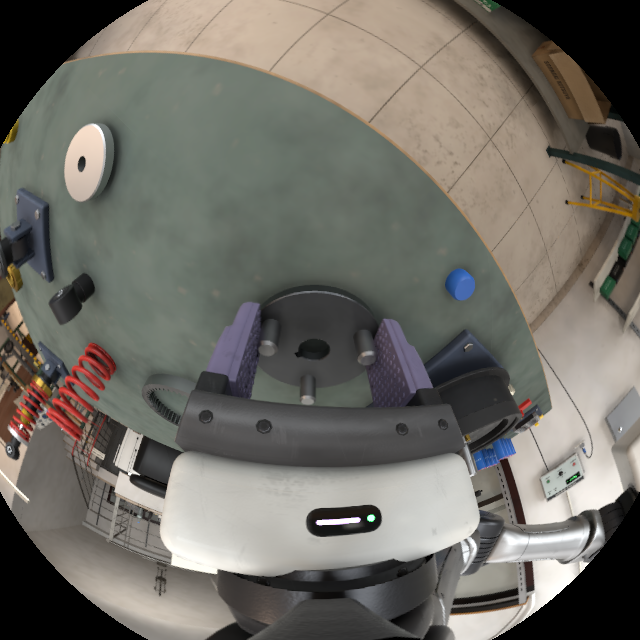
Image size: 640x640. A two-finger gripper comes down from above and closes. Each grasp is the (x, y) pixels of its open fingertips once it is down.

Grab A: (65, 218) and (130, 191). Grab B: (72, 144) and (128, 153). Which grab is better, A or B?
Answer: B

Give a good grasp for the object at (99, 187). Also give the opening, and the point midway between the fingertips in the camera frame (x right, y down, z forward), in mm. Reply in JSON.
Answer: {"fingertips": [[92, 214], [101, 108]], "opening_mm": 74, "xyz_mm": [-142, -99, 55]}

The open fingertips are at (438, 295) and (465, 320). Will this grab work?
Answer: No

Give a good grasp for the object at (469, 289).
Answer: [[450, 314], [464, 242]]

